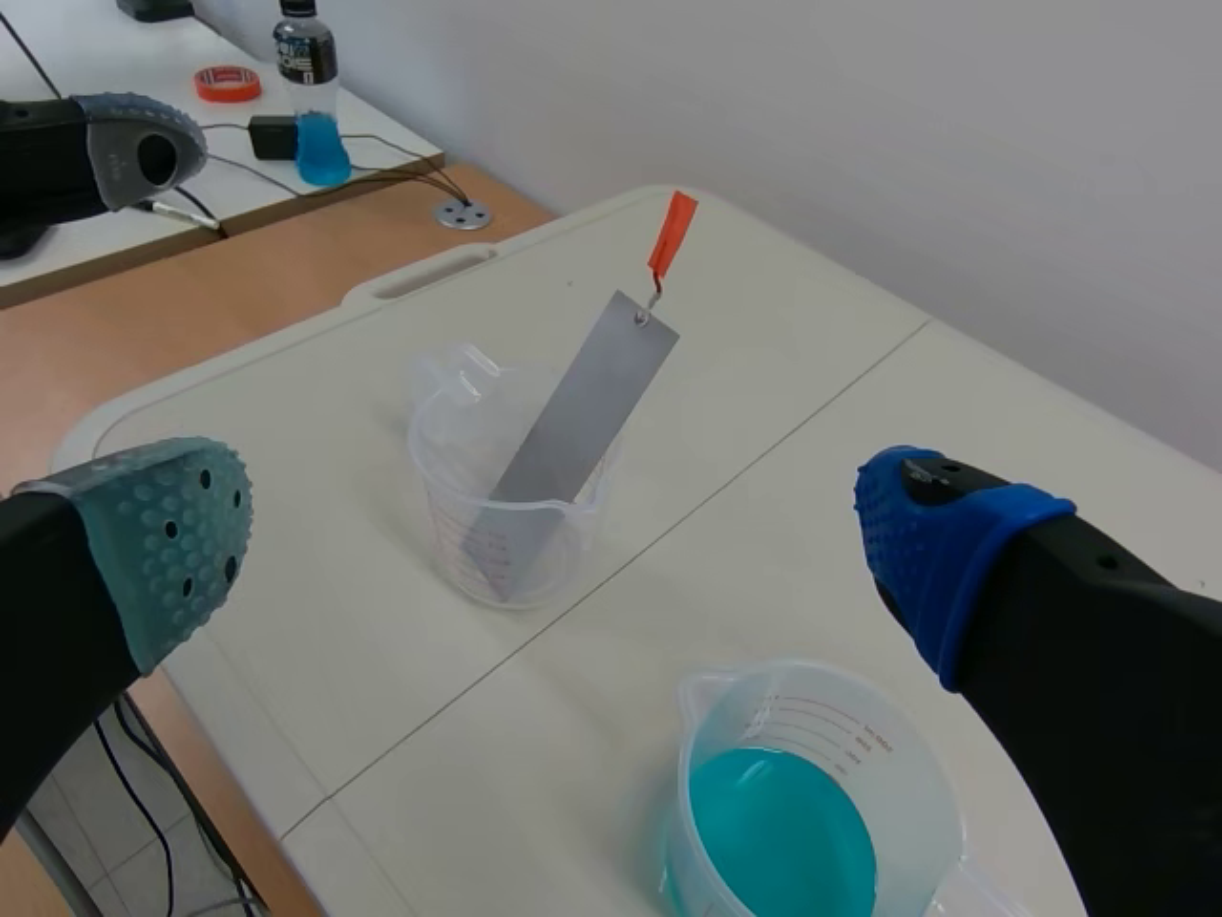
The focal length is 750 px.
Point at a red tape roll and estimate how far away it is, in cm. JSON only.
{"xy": [226, 81], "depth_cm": 112.3}
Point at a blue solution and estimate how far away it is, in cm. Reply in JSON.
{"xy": [793, 812], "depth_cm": 29.3}
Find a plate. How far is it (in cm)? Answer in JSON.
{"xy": [577, 402], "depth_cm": 34.3}
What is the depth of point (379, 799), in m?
0.29
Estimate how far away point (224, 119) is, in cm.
106.3
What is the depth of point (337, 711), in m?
0.32
